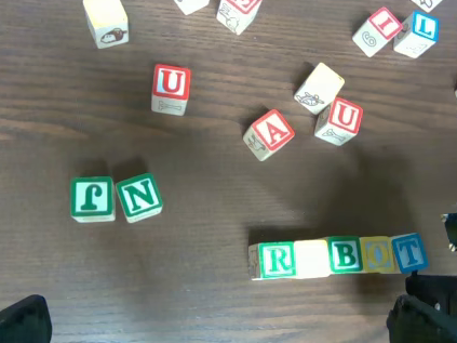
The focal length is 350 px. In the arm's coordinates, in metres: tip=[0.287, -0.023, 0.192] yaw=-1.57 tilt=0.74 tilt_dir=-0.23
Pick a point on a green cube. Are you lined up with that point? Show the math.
Green cube: at (92, 201)
Going straight down, the gripper lands at: (164, 295)
Offset right in the picture ~ -0.058 m
Offset up in the picture ~ 0.068 m
Picture right, in the arm's axes = (cos(yaw), sin(yaw)) = (cos(-1.57), sin(-1.57)) = (0.001, -1.000)
Picture up, in the arm's axes = (-sin(yaw), cos(yaw)) = (1.000, 0.001)
Move = offset right * picture right + offset up * picture up = -0.058 * (0.001, -1.000) + 0.068 * (1.000, 0.001) = (0.068, 0.058) m
Goal = tip + move = (0.287, -0.023) + (0.068, 0.058) = (0.355, 0.035) m
Distance to move = sqrt(0.068**2 + 0.058**2) = 0.089 m
Lined up (within 0.02 m)? 0.089 >= 0.02, so no
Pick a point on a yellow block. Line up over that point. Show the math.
Yellow block: at (376, 247)
Going straight down, the gripper lands at: (164, 295)
Offset right in the picture ~ 0.173 m
Offset up in the picture ~ 0.040 m
Picture right, in the arm's axes = (cos(yaw), sin(yaw)) = (cos(-1.57), sin(-1.57)) = (0.001, -1.000)
Picture up, in the arm's axes = (-sin(yaw), cos(yaw)) = (1.000, 0.001)
Move = offset right * picture right + offset up * picture up = 0.173 * (0.001, -1.000) + 0.040 * (1.000, 0.001) = (0.040, -0.173) m
Goal = tip + move = (0.287, -0.023) + (0.040, -0.173) = (0.327, -0.196) m
Distance to move = sqrt(0.040**2 + (-0.173)**2) = 0.178 m
Already lined up (within 0.02 m)? 0.178 >= 0.02, so no
